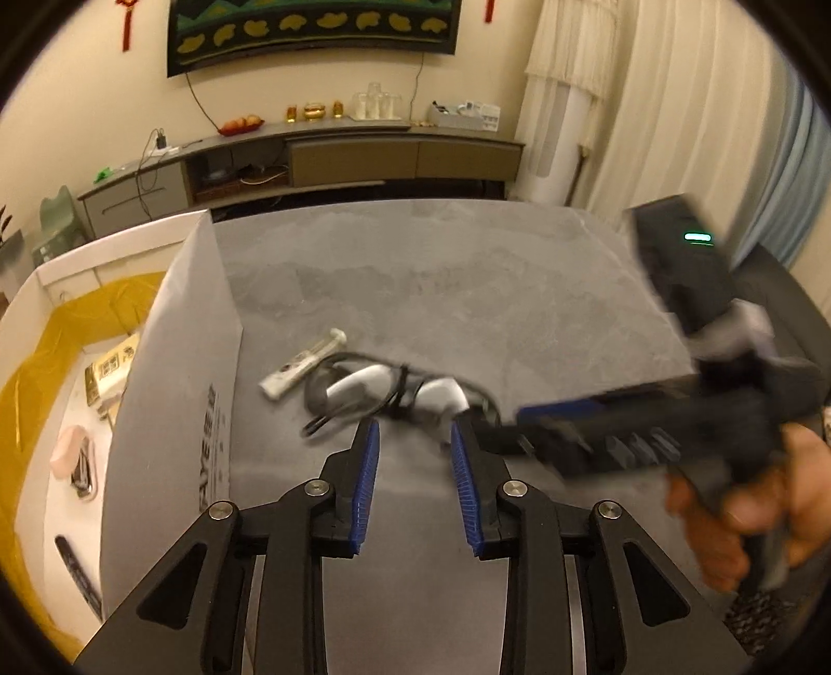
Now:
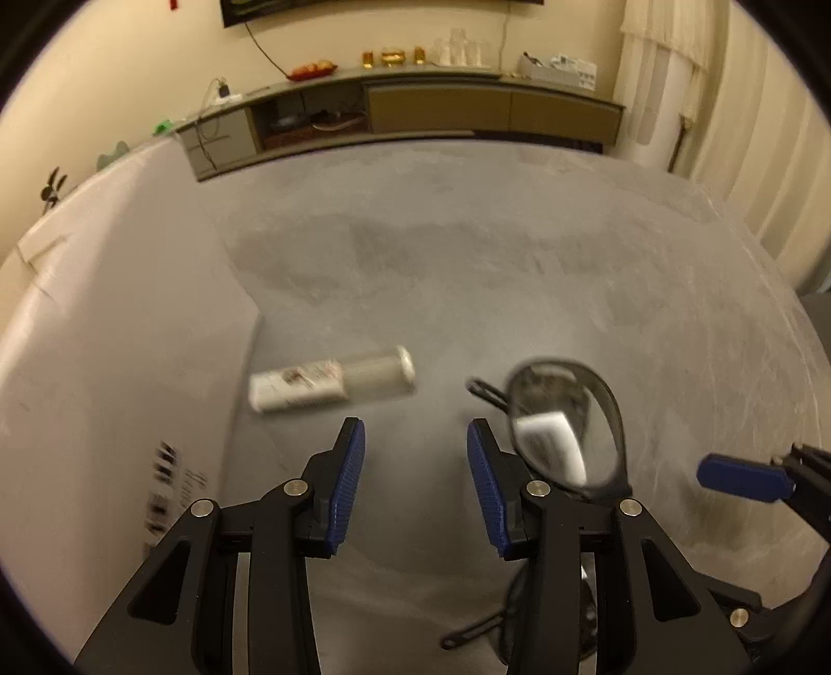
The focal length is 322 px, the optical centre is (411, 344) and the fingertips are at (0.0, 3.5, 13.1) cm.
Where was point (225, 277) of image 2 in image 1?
[230, 305]
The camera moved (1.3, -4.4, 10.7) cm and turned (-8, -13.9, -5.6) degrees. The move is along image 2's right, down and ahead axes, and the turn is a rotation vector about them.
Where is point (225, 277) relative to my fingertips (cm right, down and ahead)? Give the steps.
In image 1: (230, 305)
Lens distortion: large, but it mostly cancels out here
Corrected for the turn = (230, 305) rotated by (8, 13.9, 5.6) degrees = (325, 251)
Disparity in x = 325 - 225 = 100 px
Pixels from centre = 325 - 411 = -86 px
Depth = (focal length * move right - pixels from centre * move ahead) / disparity = (322 * 1.3 - (-86) * 10.7) / 100 = (418.6 - (-920.2)) / 100 = 1338.8 / 100 = 13.4 cm
Right of the camera ~ -9.0 cm
Down from the camera ~ -3.3 cm
Offset = (right, down, depth) - fingertips = (-9.0, -3.3, 13.4) - (0.0, 3.5, 13.1) = (-9.0, -6.8, 0.3) cm
Would closing now pinch that exact spot? no
